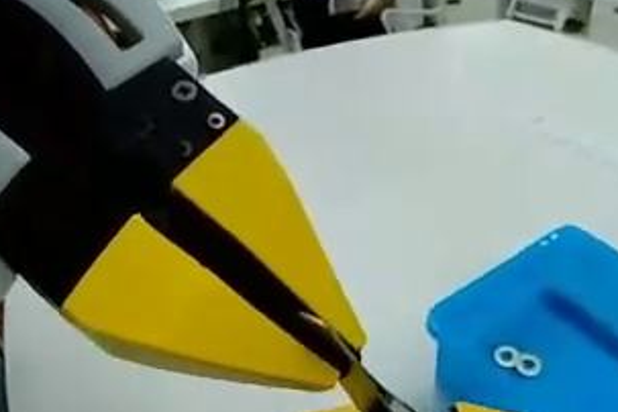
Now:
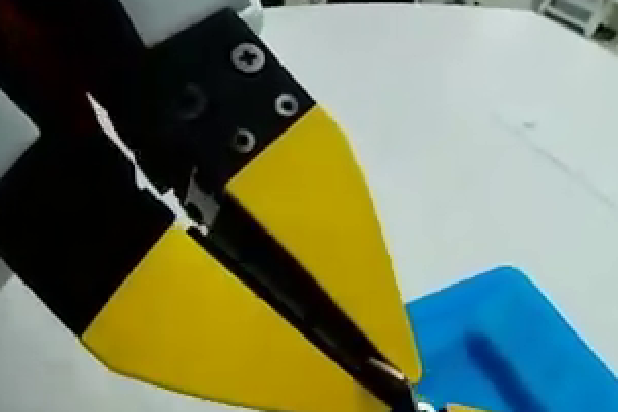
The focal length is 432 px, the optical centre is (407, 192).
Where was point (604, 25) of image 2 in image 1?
[571, 18]
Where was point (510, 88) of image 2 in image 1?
[508, 90]
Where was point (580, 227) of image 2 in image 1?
[604, 194]
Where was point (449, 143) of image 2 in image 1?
[471, 147]
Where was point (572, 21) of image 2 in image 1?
[540, 21]
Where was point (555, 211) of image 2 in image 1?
[579, 185]
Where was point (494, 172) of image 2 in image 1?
[517, 163]
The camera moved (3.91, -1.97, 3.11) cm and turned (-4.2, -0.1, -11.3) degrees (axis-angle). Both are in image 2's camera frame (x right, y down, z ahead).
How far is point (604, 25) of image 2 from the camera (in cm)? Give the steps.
Match in image 1: (571, 18)
Lens distortion: too large to triangulate
Depth by eye ~ 241.1 cm
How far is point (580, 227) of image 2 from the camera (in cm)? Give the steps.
Match in image 1: (604, 194)
Lens distortion: too large to triangulate
Depth by eye ~ 35.8 cm
